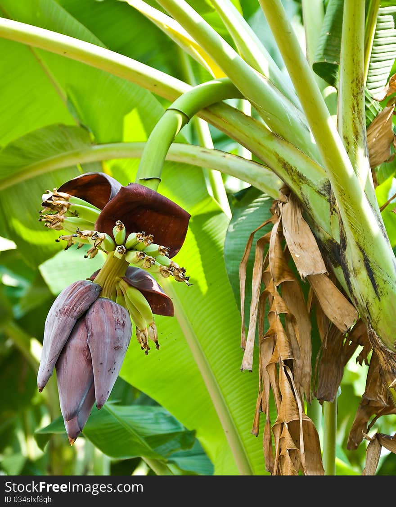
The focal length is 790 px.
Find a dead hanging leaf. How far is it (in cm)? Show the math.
Location: (254, 303)
Opposite edges: (246, 368), (265, 235)
Size in pixels = √((265 − 246)² + (368 − 235)²) = 134 px
Physical size ≈ 18.4 cm
Distance = focal length × physical size / size in pixels = 790 × 18.4 / 134 = 108.5 cm
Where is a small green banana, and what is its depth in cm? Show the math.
Location: (135, 317)
Opposite edges: (121, 278), (147, 353)
Size in pixels = √((147 − 121)² + (353 − 278)²) = 79 px
Physical size ≈ 9.3 cm
Distance = focal length × physical size / size in pixels = 790 × 9.3 / 79 = 93.0 cm
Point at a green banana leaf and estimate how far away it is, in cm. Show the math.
Location: (137, 435)
Opposite edges: (39, 429), (201, 447)
Size in pixels = √((201 − 39)² + (447 − 429)²) = 163 px
Physical size ≈ 31.1 cm
Distance = focal length × physical size / size in pixels = 790 × 31.1 / 163 = 150.7 cm
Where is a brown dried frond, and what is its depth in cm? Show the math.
Location: (283, 339)
Opposite edges: (283, 189), (290, 474)
Size in pixels = √((290 − 283)² + (474 − 189)²) = 285 px
Physical size ≈ 38.8 cm
Distance = focal length × physical size / size in pixels = 790 × 38.8 / 285 = 107.6 cm
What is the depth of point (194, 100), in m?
1.01
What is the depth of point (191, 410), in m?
1.46
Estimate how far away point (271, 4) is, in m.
0.94
